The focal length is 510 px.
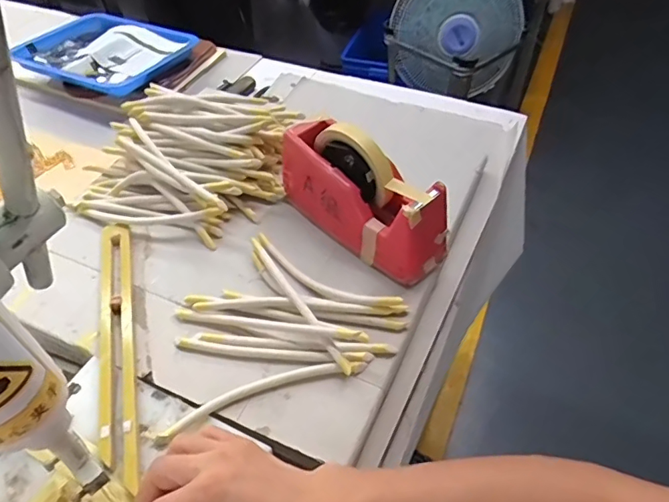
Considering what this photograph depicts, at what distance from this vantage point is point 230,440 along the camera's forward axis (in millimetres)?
399

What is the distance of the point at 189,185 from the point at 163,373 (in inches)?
8.29

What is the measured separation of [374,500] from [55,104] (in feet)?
2.664

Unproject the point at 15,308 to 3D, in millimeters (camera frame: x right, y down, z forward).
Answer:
(-328, 60, 526)

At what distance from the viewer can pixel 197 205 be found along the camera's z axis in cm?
58.3

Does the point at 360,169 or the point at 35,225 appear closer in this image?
the point at 35,225

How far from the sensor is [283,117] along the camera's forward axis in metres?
0.652

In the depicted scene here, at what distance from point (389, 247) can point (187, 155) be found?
0.927ft

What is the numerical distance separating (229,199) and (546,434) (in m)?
1.002

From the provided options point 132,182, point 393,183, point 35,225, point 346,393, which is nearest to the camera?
point 35,225

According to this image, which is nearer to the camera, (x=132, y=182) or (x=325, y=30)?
(x=132, y=182)

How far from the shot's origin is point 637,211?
3.704 ft

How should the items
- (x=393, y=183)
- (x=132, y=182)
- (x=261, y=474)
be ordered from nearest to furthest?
(x=261, y=474), (x=393, y=183), (x=132, y=182)

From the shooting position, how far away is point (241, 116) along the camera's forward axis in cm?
61.0

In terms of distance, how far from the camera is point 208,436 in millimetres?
401

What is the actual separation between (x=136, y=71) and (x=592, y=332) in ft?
3.968

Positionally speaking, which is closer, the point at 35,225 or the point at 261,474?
the point at 35,225

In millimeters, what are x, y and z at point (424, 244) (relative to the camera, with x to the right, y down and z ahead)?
(89, -6, 507)

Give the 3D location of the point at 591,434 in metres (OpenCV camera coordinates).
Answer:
(0.593, 0.423, 1.176)

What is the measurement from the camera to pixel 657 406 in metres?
1.088

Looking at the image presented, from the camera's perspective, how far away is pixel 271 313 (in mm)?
499

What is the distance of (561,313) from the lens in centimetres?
131.6

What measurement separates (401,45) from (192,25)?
75.6 cm
